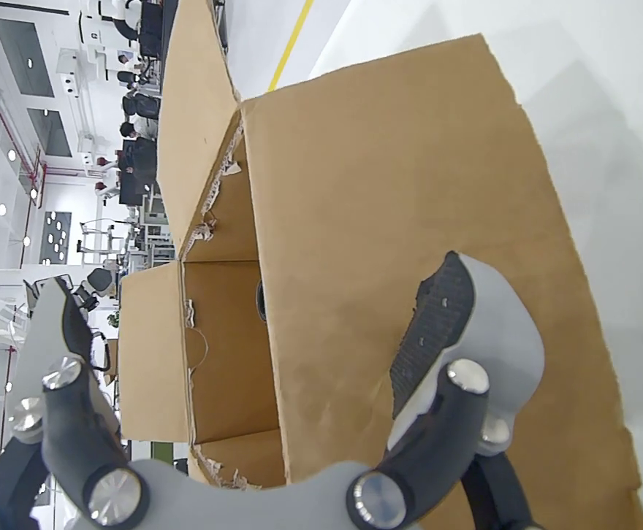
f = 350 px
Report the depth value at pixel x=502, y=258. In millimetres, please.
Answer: 149 millimetres or so.
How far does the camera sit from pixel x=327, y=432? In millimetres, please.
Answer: Looks like 149 millimetres.
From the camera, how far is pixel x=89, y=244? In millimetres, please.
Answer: It's roughly 5556 millimetres from the lens.
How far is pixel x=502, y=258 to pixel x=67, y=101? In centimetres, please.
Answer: ~752.7 centimetres
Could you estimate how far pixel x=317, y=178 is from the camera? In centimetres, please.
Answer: 16.4 centimetres or so.
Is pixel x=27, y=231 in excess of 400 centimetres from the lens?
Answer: Yes
